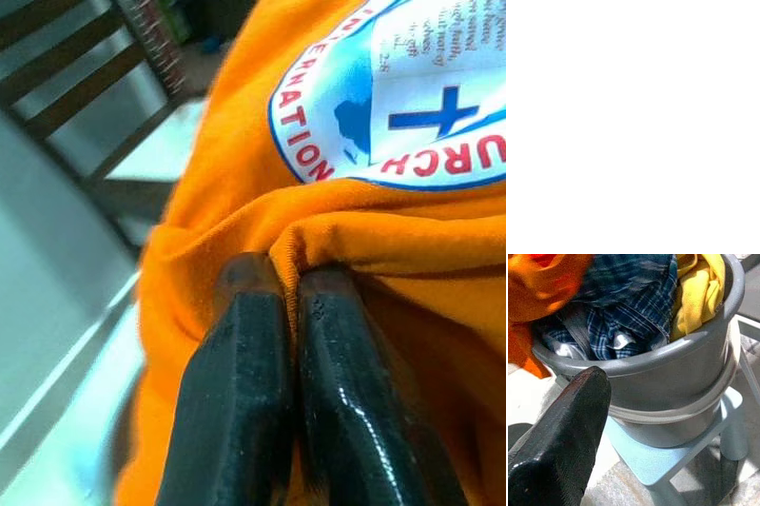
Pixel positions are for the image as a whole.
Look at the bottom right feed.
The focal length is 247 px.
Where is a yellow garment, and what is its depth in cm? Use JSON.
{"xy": [695, 279], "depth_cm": 26.7}
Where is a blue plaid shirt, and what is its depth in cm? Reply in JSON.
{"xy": [630, 298], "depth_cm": 26.0}
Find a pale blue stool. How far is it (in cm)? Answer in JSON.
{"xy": [667, 456], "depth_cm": 53.1}
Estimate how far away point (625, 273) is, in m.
0.249
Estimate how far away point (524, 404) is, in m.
1.198
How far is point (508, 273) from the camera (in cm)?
21.9
